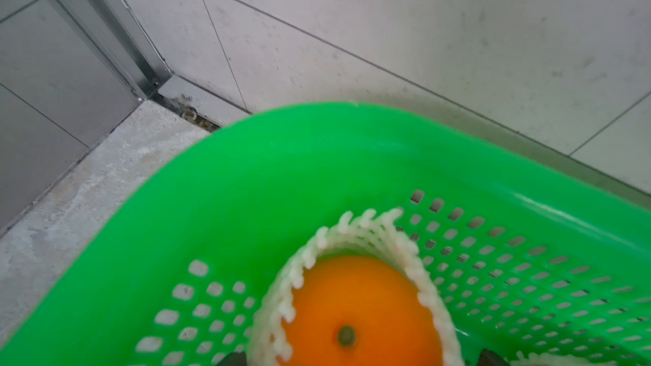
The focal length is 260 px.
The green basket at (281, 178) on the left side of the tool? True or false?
true
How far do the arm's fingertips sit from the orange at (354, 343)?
0.011 metres
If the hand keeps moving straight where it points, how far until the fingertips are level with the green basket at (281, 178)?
0.019 metres
